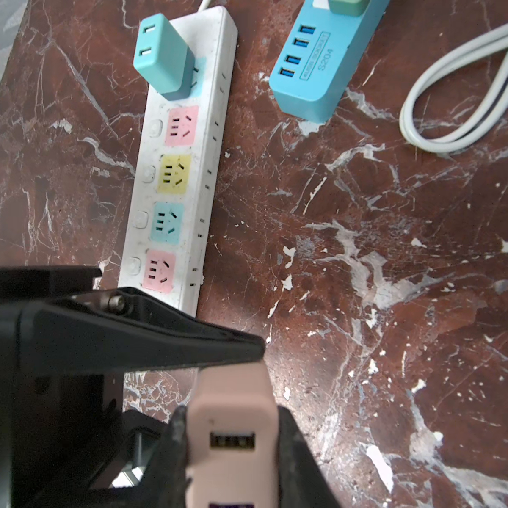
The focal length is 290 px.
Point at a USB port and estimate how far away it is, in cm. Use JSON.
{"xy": [233, 439], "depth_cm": 8.0}
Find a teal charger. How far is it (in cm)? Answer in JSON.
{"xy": [163, 58], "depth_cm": 22.9}
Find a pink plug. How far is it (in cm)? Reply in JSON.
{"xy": [229, 386], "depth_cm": 8.6}
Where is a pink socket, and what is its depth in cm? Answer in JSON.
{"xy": [159, 269], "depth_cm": 26.1}
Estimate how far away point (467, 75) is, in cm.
19.4
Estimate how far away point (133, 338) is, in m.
0.095
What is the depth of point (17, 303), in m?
0.093
